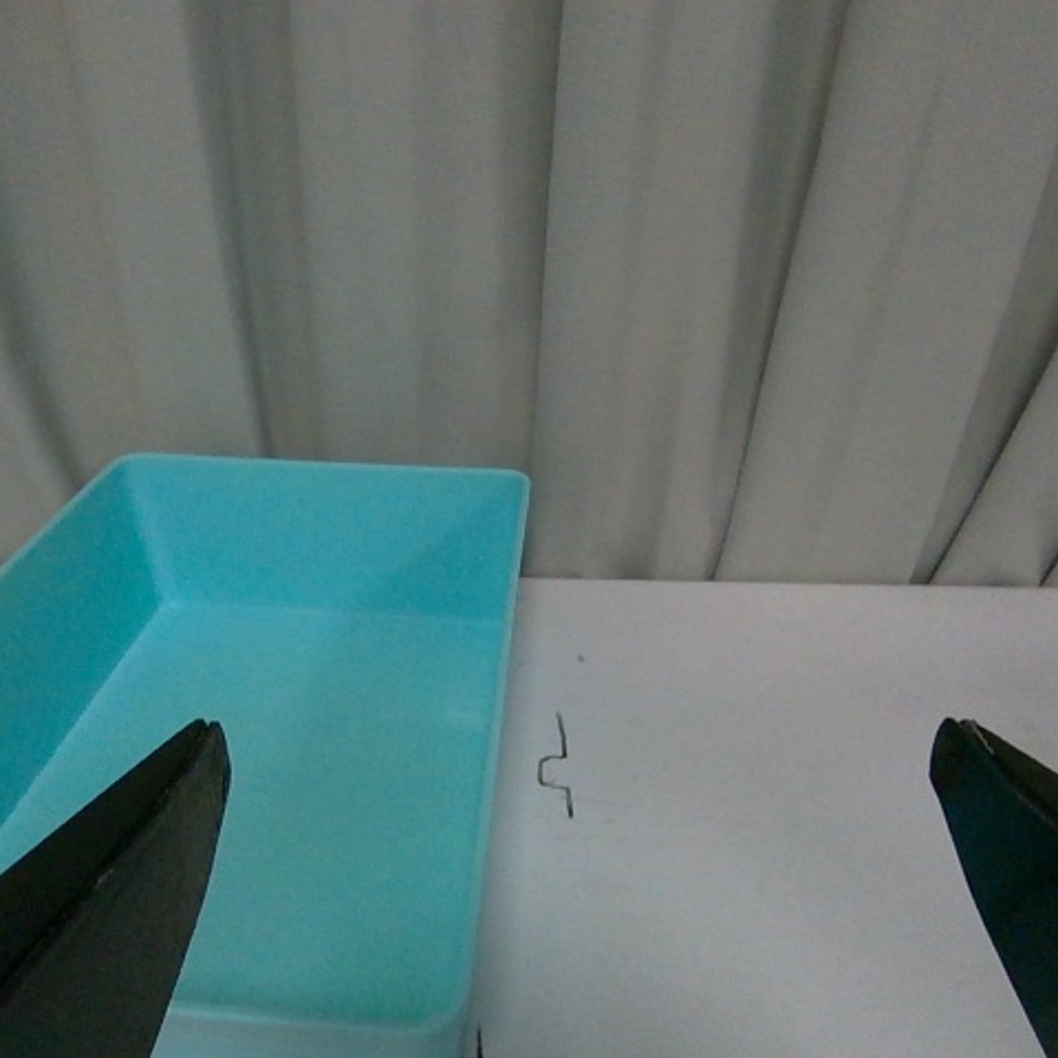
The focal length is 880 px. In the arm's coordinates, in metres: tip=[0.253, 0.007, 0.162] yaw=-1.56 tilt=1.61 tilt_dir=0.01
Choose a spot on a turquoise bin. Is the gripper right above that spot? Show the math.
Turquoise bin: at (73, 728)
Where the gripper would land: below the picture
Error right in the picture ≈ -0.222 m
Error up in the picture ≈ 0.284 m
Picture right, in the arm's axes = (cos(yaw), sin(yaw)) = (cos(-1.56), sin(-1.56)) = (0.011, -1.000)
Picture up, in the arm's axes = (-sin(yaw), cos(yaw)) = (1.000, 0.011)
Move = error right × picture right + error up × picture up = -0.222 × (0.011, -1.000) + 0.284 × (1.000, 0.011) = (0.282, 0.225) m
New position = tip + move = (0.253, 0.007) + (0.282, 0.225) = (0.535, 0.232) m
Distance to move = √(0.282² + 0.225²) = 0.361 m
Lined up (within 0.02 m)? 0.361 ≥ 0.02, so no
